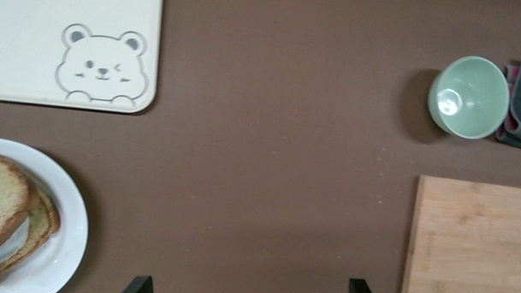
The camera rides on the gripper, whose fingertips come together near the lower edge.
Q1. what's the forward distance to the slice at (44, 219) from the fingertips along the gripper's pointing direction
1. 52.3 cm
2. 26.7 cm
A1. 2. 26.7 cm

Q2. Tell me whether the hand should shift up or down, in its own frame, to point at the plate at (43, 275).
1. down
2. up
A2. 1. down

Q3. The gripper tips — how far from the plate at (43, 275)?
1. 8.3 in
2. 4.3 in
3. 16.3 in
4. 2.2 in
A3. 3. 16.3 in

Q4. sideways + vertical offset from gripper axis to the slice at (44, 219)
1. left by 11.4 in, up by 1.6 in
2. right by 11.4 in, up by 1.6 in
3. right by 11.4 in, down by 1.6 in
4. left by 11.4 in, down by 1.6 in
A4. 4. left by 11.4 in, down by 1.6 in

